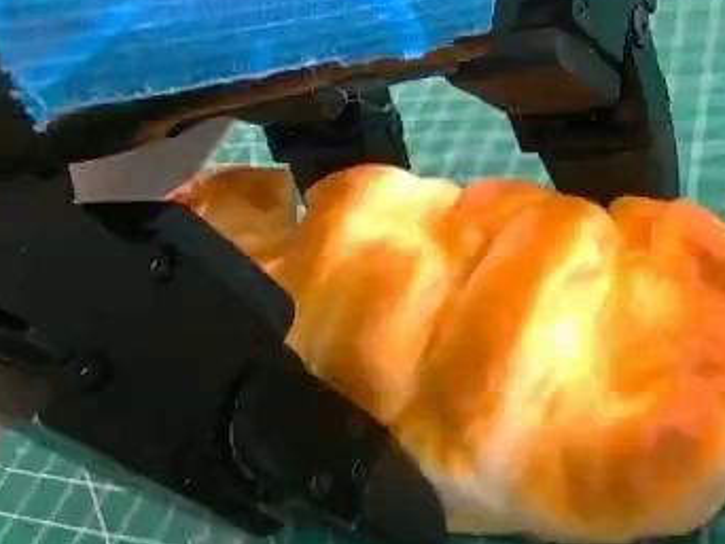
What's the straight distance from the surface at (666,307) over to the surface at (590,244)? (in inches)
0.6 in
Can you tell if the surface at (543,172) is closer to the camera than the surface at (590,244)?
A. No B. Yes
A
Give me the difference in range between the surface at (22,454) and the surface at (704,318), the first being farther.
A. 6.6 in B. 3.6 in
B
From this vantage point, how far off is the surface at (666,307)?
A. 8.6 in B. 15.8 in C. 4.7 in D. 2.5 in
C
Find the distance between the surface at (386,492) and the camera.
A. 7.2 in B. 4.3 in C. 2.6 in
B
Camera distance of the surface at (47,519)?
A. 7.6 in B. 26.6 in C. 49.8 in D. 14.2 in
A
